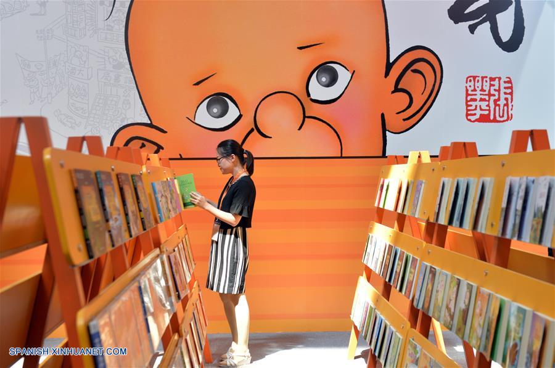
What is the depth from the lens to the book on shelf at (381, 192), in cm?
338.5
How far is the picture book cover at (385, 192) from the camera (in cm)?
320.7
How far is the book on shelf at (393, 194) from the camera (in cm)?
298.4
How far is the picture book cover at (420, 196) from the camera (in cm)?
241.2
